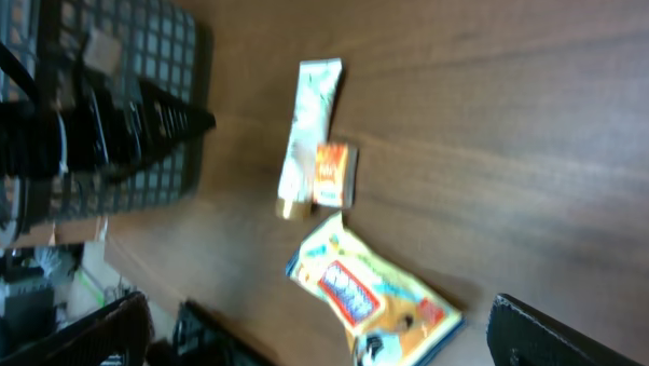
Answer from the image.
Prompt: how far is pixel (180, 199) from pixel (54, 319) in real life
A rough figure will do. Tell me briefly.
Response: ~390 cm

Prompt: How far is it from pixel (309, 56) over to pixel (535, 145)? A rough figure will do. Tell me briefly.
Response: 31 cm or so.

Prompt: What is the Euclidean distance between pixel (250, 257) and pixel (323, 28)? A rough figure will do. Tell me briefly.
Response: Around 37 cm, point to point.

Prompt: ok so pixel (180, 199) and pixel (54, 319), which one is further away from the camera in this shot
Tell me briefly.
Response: Pixel (54, 319).

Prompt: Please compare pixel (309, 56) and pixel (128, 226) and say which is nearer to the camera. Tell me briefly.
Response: Looks like pixel (309, 56).

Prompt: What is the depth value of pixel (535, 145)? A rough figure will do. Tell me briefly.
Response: Approximately 34 cm.

